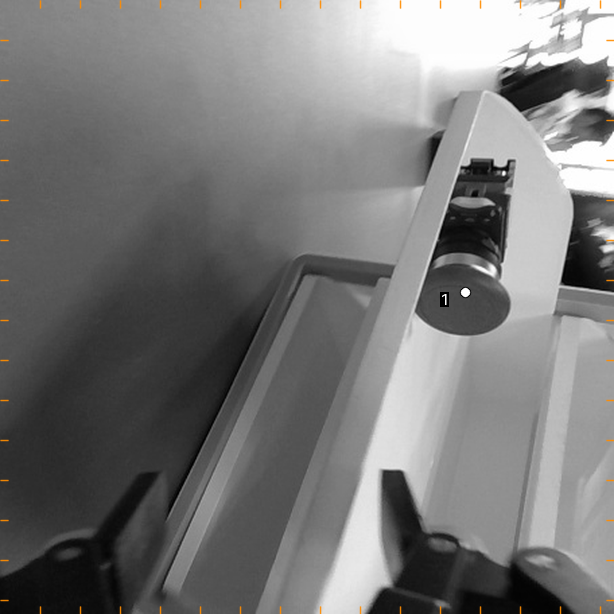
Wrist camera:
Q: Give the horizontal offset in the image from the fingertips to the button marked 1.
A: right 7.4 centimetres
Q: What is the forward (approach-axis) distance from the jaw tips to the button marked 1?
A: 5.3 centimetres
